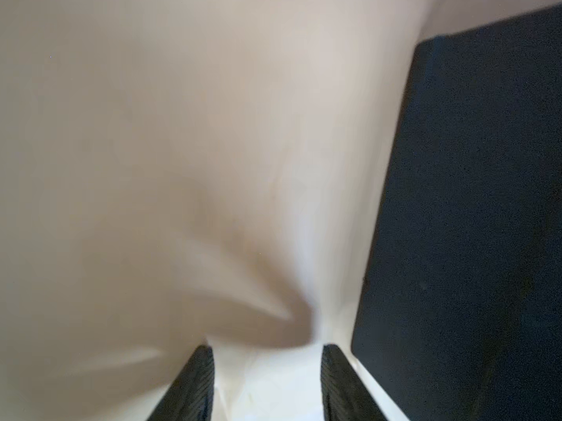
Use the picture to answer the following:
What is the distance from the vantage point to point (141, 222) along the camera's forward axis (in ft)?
0.241

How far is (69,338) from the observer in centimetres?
7.3

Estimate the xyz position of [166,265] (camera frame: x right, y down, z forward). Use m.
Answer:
(-0.036, 0.016, 0.080)

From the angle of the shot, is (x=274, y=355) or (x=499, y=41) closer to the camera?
(x=499, y=41)

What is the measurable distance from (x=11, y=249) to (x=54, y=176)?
2.0 cm

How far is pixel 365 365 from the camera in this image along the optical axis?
0.113m

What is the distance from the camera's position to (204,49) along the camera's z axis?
0.224ft

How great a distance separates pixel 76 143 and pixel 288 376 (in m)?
0.112

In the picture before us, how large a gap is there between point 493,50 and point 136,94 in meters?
0.098

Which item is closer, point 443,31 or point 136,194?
point 136,194

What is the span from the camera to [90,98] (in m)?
0.061

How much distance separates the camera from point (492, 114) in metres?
0.076

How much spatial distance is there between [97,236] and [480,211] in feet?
0.356

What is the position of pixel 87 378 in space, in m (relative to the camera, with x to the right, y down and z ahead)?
(-0.060, 0.049, 0.078)

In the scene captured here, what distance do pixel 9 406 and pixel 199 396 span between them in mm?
53

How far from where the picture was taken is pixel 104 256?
7.2 centimetres

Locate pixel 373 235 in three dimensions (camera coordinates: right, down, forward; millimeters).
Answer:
(39, 10, 113)

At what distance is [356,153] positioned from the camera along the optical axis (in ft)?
0.323

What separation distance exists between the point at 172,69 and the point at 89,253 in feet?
0.170

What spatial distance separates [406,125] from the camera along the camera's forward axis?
9.8 centimetres

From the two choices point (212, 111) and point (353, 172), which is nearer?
point (212, 111)
